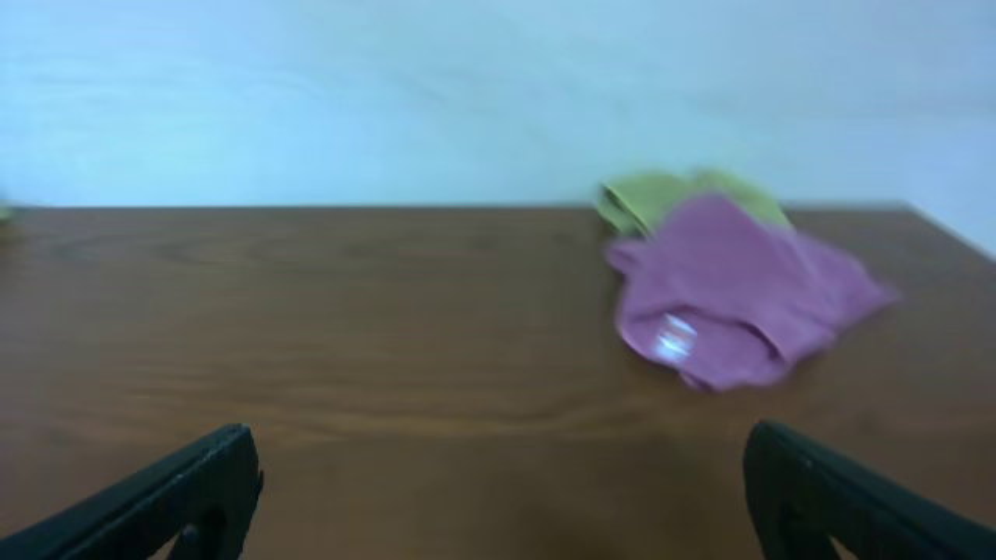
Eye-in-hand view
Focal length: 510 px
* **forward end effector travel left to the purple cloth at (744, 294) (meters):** 0.27
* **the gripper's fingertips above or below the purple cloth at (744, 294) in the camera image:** below
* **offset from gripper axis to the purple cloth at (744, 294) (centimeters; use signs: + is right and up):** 19, -10
